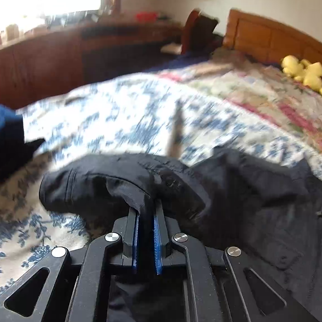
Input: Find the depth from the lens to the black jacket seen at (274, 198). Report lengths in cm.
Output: 22.4 centimetres.
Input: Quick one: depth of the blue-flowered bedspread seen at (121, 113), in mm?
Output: 376 millimetres.
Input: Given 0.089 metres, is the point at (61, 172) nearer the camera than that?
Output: No.
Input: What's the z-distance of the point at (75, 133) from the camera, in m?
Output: 0.312 metres.
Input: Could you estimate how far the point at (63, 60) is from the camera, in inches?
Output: 28.3 inches.
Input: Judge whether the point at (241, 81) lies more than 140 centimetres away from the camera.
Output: No.
